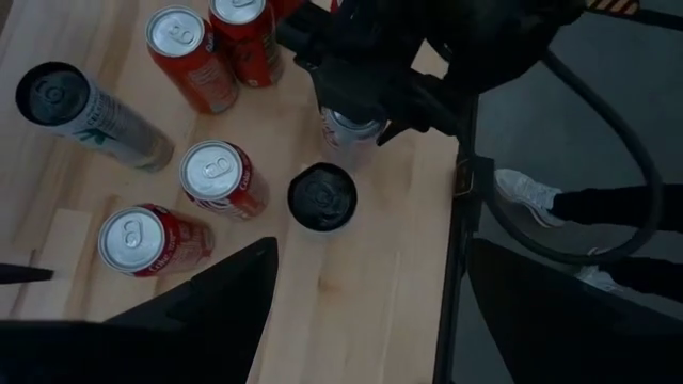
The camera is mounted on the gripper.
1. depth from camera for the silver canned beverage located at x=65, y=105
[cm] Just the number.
27.1
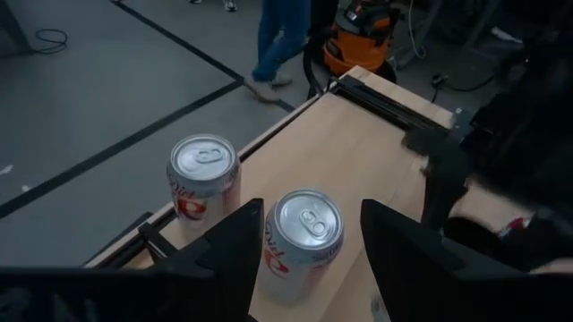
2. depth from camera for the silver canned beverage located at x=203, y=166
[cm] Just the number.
24.1
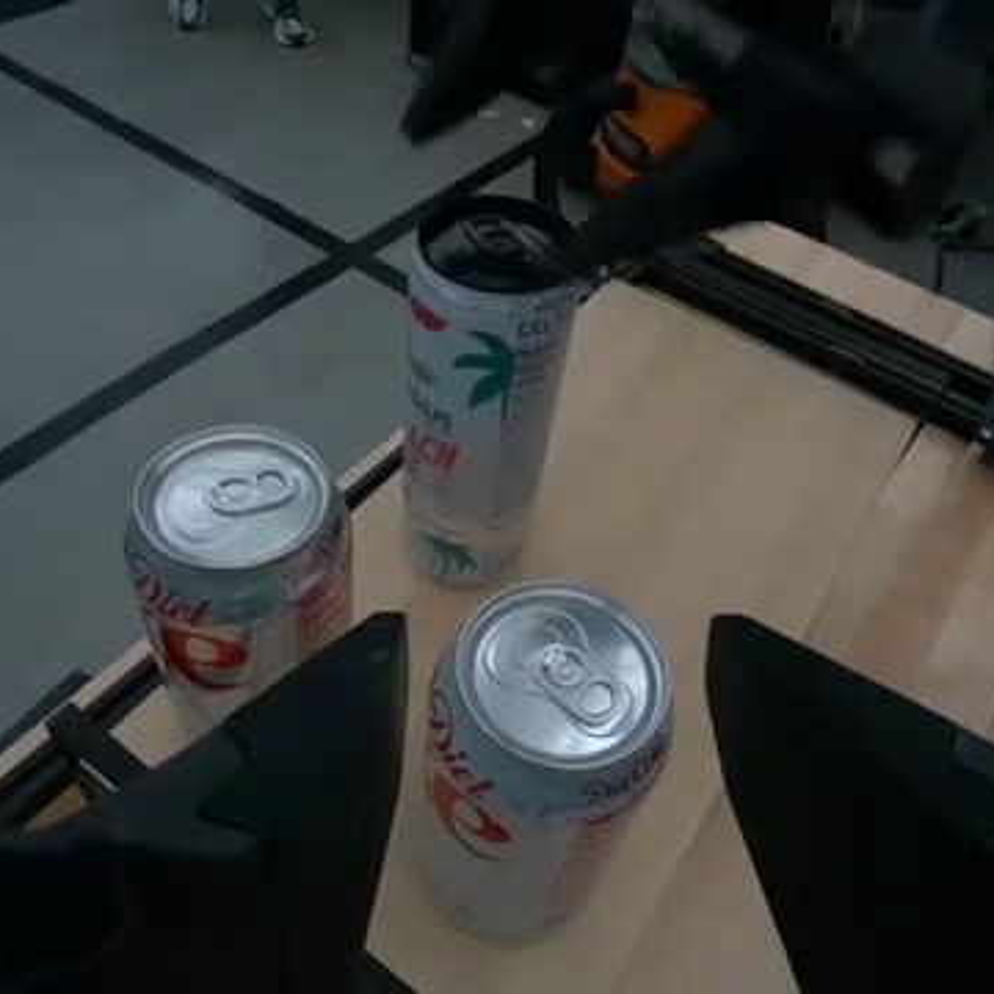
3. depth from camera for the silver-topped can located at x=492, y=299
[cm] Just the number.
26.7
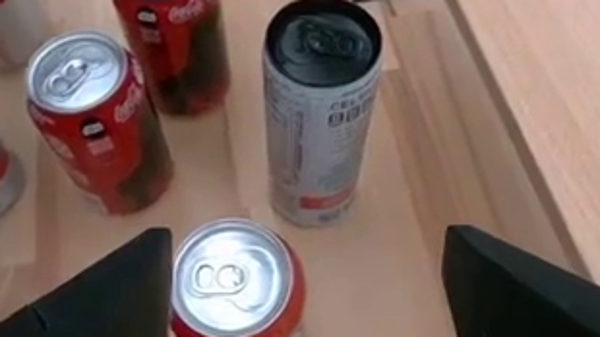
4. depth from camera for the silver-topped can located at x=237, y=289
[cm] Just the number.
27.2
